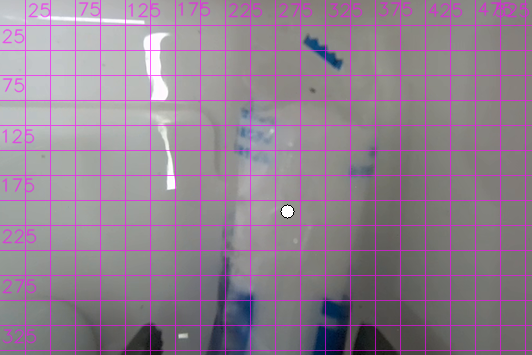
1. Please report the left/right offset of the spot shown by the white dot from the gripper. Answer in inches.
0.3 inches right, approximately.
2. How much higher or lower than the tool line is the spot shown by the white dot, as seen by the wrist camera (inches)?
Moving 1.6 inches up aligns it.
